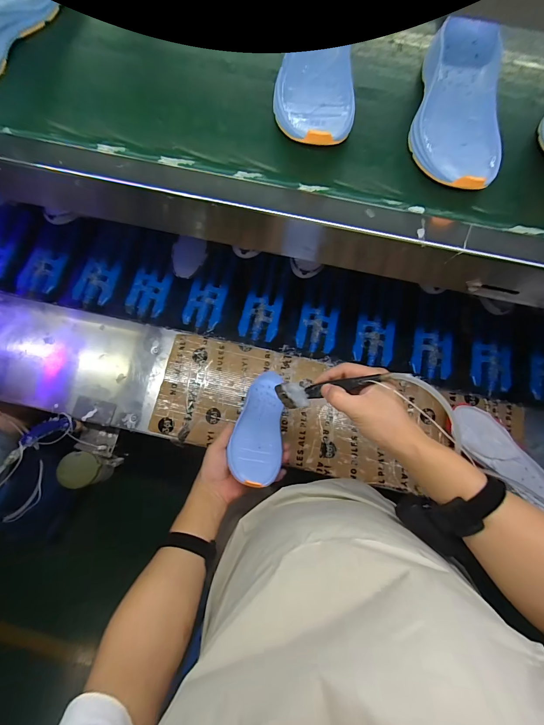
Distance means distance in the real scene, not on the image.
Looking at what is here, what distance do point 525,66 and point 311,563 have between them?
2.030ft

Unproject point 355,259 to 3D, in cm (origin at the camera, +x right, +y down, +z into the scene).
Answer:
(19.5, -24.0, 73.1)

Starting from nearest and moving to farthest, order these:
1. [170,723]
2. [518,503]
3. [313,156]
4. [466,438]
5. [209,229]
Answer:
[170,723], [518,503], [313,156], [466,438], [209,229]

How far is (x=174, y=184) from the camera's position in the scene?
13.77 inches

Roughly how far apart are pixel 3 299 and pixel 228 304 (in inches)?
19.43

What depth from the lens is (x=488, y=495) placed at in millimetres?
315

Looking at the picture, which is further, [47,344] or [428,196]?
[47,344]

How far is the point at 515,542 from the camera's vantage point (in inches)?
11.96

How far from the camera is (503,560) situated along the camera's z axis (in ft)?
1.019

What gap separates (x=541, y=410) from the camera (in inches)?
27.41

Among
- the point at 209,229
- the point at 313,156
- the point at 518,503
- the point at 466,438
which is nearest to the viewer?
the point at 518,503

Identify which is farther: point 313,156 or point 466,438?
point 466,438

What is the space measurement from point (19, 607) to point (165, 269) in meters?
1.067

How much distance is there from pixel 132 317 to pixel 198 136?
46.6 cm

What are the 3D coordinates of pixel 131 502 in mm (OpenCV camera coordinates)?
(-450, 448, 1000)

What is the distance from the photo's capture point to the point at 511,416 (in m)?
0.656

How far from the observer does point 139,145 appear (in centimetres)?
35.8

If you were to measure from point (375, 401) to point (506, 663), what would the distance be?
0.726 ft

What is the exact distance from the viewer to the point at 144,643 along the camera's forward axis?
32.8 cm

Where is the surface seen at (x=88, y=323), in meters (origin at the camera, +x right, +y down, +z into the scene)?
(-0.406, -0.086, 0.694)

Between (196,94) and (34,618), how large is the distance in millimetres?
1362

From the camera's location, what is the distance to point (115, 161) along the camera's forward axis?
1.153 feet
